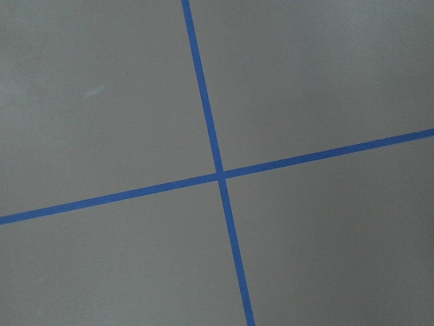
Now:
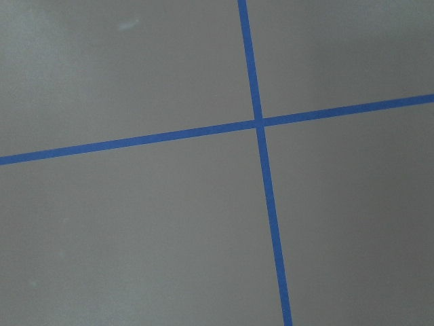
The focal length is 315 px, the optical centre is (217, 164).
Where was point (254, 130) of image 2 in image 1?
[216, 182]
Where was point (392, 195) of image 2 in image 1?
[346, 235]
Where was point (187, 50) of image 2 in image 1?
[150, 112]
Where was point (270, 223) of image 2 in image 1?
[237, 269]
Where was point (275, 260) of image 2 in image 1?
[243, 303]
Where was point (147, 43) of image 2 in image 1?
[112, 107]
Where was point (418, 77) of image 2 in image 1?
[360, 127]
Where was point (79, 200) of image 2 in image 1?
[53, 259]
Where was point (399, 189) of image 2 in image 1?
[351, 229]
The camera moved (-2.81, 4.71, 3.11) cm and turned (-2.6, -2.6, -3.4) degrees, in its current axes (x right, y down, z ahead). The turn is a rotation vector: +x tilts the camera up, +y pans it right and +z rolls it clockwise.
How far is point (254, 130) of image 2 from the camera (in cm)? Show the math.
Same point in image 1: (216, 182)
Lens distortion: small
Without the rotation = (216, 182) rotated by (2.6, 2.6, 3.4) degrees = (230, 168)
Shift in y = 168 - 130 = 38 px
Pixels from centre = 168 - 164 = 4 px
Depth = (focal length * move down - pixels from centre * move ahead) / shift = (315 * 4.71 - 4 * 3.11) / 38 = (1483.65 - 12.44) / 38 = 1471.21 / 38 = 38.7 cm
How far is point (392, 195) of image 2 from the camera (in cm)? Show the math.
Same point in image 1: (346, 235)
Lens distortion: small
Without the rotation = (346, 235) rotated by (2.6, 2.6, 3.4) degrees = (358, 229)
Shift in x = 358 - 392 = -34 px
Pixels from centre = 358 - 217 = 141 px
Depth = (focal length * move right - pixels from centre * move ahead) / shift = (315 * (-2.81) - 141 * 3.11) / (-34) = (-885.15 - 438.51) / (-34) = -1323.66 / (-34) = 38.9 cm
